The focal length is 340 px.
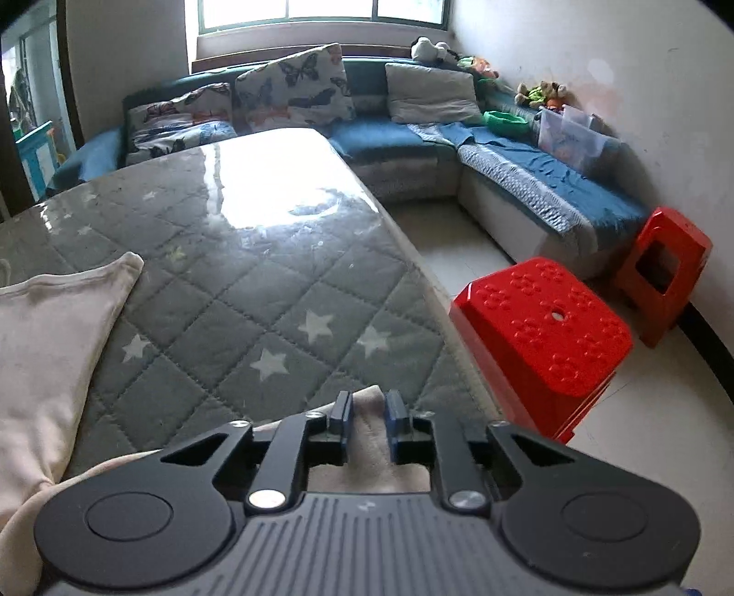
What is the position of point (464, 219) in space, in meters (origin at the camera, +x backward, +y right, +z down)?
(-1.571, 0.470, -0.483)

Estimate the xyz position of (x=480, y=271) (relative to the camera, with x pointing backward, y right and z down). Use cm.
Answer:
(-131.9, 45.8, -19.1)

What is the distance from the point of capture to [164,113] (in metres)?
1.304

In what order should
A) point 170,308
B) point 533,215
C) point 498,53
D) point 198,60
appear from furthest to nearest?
1. point 498,53
2. point 198,60
3. point 533,215
4. point 170,308

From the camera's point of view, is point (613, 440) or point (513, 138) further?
point (513, 138)

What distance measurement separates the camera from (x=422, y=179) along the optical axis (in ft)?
4.917

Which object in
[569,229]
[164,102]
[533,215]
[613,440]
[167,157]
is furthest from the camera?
[164,102]

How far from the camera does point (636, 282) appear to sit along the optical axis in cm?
107.0

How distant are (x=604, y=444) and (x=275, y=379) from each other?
3.586 ft

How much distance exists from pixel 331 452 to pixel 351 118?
1941mm

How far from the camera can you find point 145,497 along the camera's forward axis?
0.156 ft

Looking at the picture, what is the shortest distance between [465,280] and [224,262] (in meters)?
1.142

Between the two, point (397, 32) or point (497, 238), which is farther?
point (397, 32)

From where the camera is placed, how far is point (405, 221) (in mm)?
1524

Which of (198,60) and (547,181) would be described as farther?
(198,60)

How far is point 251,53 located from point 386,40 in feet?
3.514

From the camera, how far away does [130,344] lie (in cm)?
19.0

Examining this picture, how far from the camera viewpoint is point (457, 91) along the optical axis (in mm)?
1681

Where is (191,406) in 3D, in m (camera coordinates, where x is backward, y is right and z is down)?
(-0.165, -0.096, 0.048)

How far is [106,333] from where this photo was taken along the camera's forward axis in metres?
0.189

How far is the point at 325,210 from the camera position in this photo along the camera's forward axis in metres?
0.307

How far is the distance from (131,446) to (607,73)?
213.2cm

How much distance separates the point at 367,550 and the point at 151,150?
1772 millimetres
